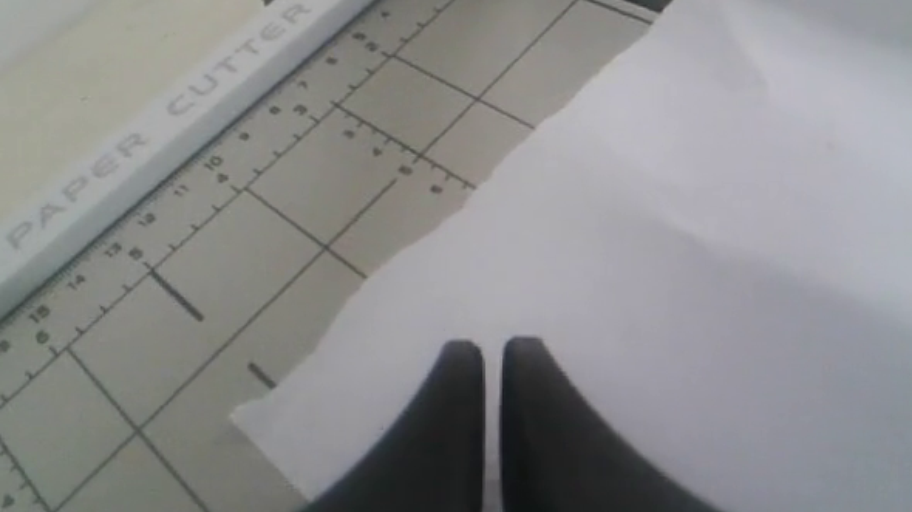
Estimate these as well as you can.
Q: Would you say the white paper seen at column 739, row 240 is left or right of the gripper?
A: Right
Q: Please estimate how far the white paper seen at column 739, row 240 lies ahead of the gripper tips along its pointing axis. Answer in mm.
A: 26 mm
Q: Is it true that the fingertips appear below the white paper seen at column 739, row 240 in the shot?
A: Yes
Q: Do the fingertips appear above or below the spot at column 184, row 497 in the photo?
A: Above
